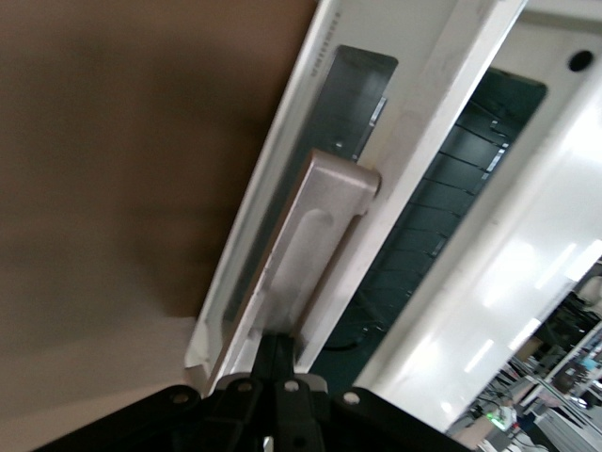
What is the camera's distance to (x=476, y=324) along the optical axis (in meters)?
0.20

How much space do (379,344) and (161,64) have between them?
216mm

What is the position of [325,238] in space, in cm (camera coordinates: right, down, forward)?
(0.8, 0.4, 13.2)

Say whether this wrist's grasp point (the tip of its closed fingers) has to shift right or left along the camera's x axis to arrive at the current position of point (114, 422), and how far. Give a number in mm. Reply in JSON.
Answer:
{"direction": "left", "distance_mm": 38}

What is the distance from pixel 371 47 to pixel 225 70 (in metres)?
0.11

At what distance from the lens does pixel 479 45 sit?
11.5 centimetres

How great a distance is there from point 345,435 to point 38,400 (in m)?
0.36

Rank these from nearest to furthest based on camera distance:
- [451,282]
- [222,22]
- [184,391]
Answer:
[184,391], [451,282], [222,22]

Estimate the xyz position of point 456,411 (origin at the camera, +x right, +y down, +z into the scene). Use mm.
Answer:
(135, 165, 321)

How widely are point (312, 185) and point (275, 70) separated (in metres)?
0.19

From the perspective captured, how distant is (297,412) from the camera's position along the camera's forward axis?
0.301 ft

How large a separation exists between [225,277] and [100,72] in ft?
0.59

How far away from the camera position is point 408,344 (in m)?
0.17

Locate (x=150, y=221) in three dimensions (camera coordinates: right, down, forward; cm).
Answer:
(-12.5, -0.4, 29.2)

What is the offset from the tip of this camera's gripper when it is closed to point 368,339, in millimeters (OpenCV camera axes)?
(42, 4, 29)

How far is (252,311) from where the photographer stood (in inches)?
5.58

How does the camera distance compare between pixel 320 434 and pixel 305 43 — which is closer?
pixel 320 434

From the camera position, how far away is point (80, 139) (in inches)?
9.09

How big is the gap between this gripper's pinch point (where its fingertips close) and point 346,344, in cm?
4.2

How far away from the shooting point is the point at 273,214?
10.78 inches

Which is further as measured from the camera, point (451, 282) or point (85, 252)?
point (85, 252)

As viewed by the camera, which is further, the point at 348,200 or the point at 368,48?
the point at 368,48

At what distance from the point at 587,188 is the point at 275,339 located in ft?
0.53

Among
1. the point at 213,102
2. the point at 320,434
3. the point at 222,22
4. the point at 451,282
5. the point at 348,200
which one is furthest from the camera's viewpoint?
the point at 213,102

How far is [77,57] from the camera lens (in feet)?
0.68

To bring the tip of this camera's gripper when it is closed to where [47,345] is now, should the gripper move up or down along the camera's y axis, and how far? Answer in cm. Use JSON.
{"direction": "down", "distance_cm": 4.6}

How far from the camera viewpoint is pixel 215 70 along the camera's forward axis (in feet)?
0.83
